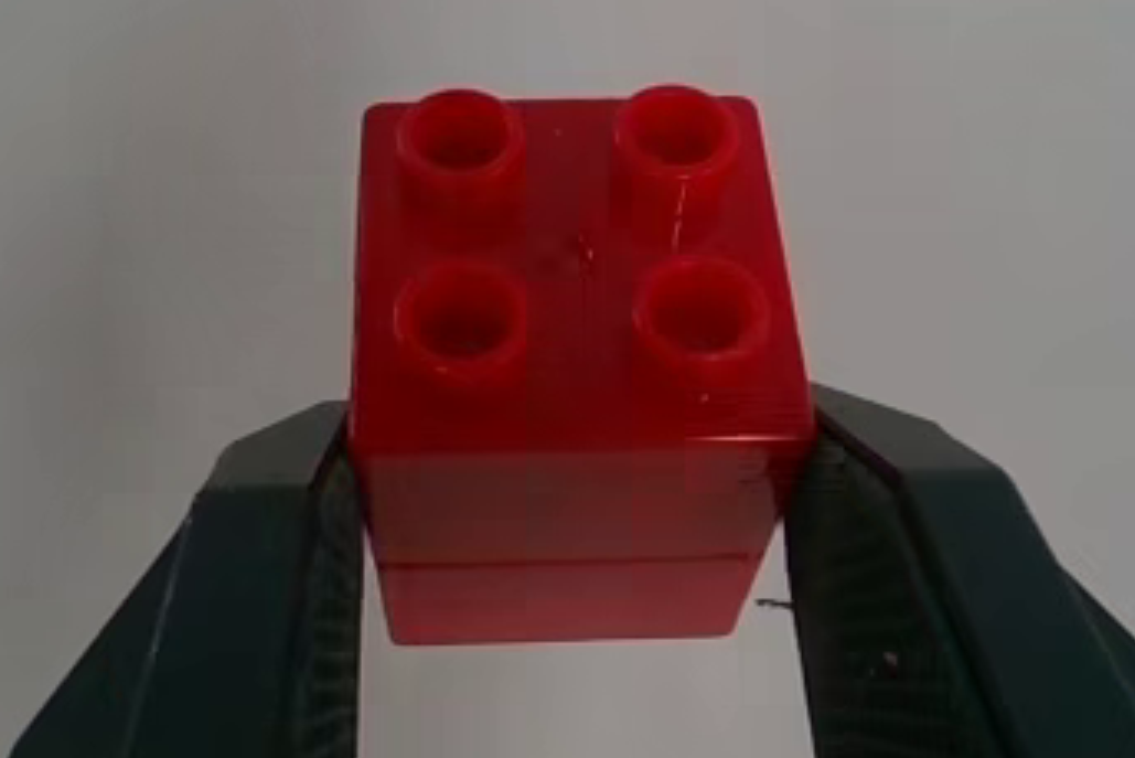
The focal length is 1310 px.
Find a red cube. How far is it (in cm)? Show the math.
Pixel: (574, 365)
Opposite edges: (351, 369), (801, 362)
Size in pixels = sqrt((801 - 351)^2 + (369 - 362)^2) = 450 px
Actual size ≈ 3.0 cm
Distance from the camera = focal length * actual size / size in pixels = 1310 * 3.0 / 450 = 8.7 cm
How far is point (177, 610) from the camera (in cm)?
6.8
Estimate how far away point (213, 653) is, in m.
0.066
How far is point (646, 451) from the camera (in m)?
0.086
